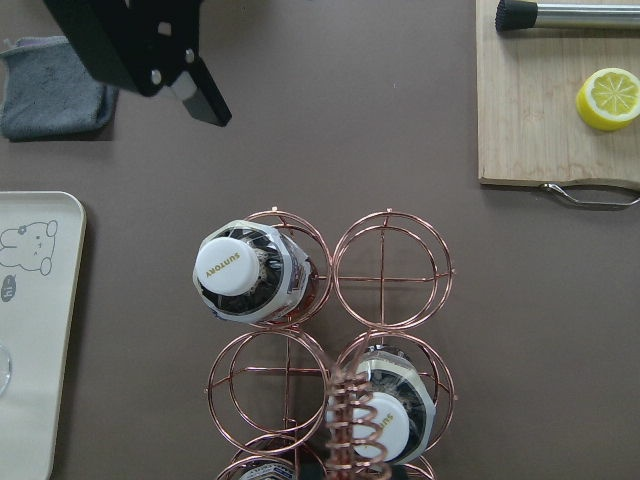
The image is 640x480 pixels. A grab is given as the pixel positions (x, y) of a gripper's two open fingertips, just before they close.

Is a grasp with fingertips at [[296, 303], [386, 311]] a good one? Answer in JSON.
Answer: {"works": false, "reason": "blocked"}

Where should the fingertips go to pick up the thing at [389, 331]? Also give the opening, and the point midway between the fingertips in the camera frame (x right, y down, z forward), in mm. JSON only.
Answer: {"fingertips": [[353, 332], [365, 305]], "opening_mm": 29, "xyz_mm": [38, 74, 450]}

